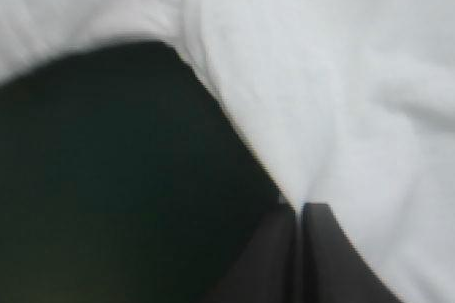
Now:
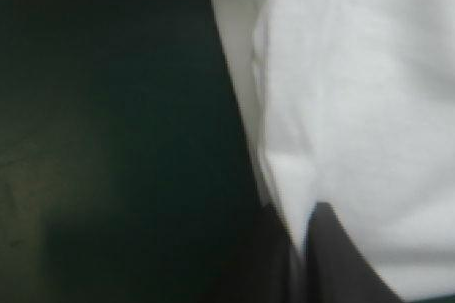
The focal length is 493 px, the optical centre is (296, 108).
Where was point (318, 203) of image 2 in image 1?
moved
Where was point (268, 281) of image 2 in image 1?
on the gripper
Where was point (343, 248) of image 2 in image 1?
on the gripper
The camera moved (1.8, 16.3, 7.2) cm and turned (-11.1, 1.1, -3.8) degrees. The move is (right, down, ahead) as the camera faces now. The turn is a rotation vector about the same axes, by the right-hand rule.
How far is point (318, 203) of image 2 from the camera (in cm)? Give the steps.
Same point in image 1: it moved, so can't triangulate
Estimated depth: about 11.6 cm
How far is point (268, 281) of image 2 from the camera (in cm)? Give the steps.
Same point in image 1: it moves with the camera, so can't triangulate
Estimated depth: about 8.2 cm
